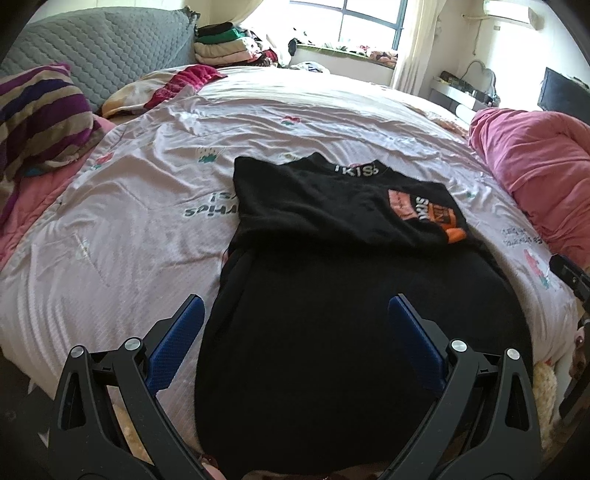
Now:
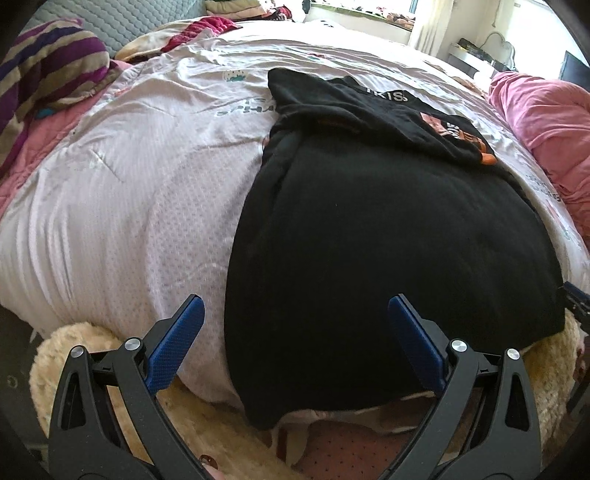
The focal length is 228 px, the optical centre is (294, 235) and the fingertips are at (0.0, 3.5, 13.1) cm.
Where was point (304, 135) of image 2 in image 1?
[255, 256]
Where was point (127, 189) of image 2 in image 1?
[111, 295]
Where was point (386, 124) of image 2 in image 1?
[341, 229]
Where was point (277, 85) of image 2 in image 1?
[240, 181]
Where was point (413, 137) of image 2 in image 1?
[370, 237]
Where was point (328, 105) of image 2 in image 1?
[284, 211]
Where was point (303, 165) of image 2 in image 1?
[251, 296]
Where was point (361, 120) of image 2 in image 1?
[315, 228]
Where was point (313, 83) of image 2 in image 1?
[276, 175]
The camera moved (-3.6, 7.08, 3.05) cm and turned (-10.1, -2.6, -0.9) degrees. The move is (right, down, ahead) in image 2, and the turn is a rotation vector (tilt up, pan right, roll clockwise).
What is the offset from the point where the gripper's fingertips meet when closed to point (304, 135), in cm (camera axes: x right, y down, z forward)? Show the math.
Match in image 1: (255, 256)
Lens distortion: too large to triangulate
Depth by eye ~ 19.9 cm
Right of the camera ~ 0.9 cm
Down from the camera ~ -9.4 cm
Offset = (right, down, depth) - fingertips = (0.9, -9.4, 19.9) - (0.0, 3.5, 13.1) = (0.9, -12.9, 6.8) cm
Between the fingers? no
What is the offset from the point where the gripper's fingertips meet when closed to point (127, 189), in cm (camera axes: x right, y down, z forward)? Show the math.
Match in image 1: (111, 295)
Lens distortion: too large to triangulate
Depth by eye ~ 16.3 cm
Right of the camera ~ -15.2 cm
Down from the camera ~ -4.1 cm
Offset = (right, down, depth) - fingertips = (-15.2, -4.1, 16.3) - (0.0, 3.5, 13.1) = (-15.2, -7.6, 3.2) cm
Between the fingers? no
